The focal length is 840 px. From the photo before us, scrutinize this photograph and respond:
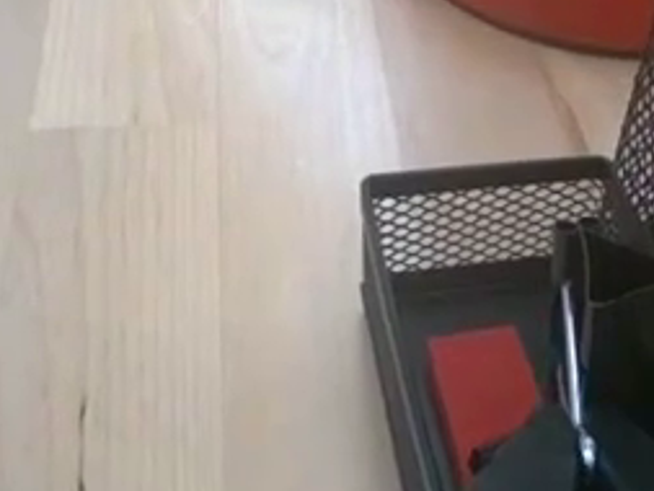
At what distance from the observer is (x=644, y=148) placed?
166 millimetres

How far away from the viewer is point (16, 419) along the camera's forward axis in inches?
7.02

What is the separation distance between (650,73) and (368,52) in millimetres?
111

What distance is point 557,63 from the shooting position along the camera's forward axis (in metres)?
0.254

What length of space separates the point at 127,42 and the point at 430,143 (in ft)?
0.309

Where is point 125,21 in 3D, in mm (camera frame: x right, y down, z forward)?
(-57, -65, 269)

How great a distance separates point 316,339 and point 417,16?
0.420ft

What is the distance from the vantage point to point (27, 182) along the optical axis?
0.224m

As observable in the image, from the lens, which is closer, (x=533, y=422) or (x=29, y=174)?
(x=533, y=422)

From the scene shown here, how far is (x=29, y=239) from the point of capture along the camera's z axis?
0.212 meters

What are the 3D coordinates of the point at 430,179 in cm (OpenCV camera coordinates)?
(2.1, -1.3, 17.2)

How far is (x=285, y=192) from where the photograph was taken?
21.9 cm

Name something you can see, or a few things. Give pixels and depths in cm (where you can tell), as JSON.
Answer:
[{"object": "black binder clip", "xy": [632, 298]}, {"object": "red block", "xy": [487, 394], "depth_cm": 16.0}]

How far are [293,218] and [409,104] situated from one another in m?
0.054

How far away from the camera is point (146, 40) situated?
26.3 centimetres

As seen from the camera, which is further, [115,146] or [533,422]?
[115,146]

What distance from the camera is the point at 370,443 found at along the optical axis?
0.557 ft
